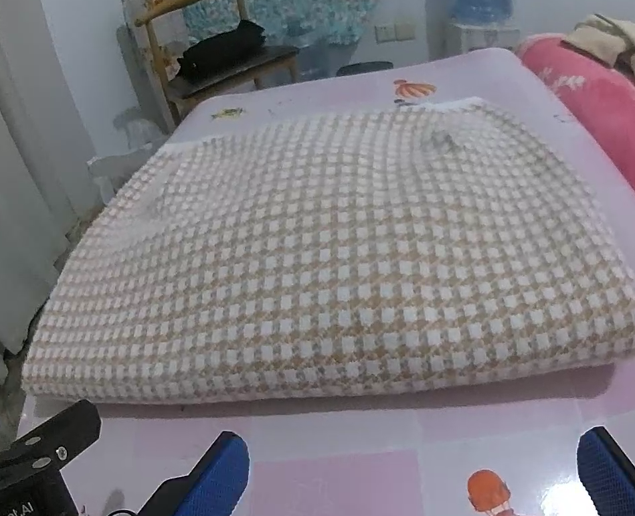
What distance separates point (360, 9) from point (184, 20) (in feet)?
2.469

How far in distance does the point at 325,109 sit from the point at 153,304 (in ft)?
1.305

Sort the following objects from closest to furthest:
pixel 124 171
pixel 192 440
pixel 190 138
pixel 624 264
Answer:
pixel 624 264
pixel 192 440
pixel 190 138
pixel 124 171

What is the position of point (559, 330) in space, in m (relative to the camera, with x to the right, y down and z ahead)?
(0.118, 0.034, 0.174)

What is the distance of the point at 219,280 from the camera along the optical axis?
25.0 centimetres

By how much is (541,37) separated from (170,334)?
734 mm

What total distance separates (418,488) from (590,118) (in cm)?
44.6

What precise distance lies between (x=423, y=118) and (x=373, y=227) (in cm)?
16.6

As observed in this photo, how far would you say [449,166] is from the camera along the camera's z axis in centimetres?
27.0

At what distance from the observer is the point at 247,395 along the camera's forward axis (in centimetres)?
22.2

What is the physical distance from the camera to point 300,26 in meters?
1.587

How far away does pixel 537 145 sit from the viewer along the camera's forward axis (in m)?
0.290

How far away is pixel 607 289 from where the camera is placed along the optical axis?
173 millimetres

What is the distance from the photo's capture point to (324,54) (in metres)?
1.596

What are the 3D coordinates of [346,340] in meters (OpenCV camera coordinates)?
(0.014, 0.042, 0.205)

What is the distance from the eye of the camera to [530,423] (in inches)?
7.14

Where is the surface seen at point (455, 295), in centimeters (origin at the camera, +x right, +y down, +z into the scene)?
(7.2, 1.9, 20.5)

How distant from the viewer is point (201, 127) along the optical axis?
2.005ft

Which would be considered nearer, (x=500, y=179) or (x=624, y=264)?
(x=624, y=264)

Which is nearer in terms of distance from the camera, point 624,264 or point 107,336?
point 624,264

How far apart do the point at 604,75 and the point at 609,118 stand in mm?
123

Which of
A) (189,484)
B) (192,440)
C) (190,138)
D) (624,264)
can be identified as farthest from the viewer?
(190,138)

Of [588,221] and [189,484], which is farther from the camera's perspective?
[588,221]
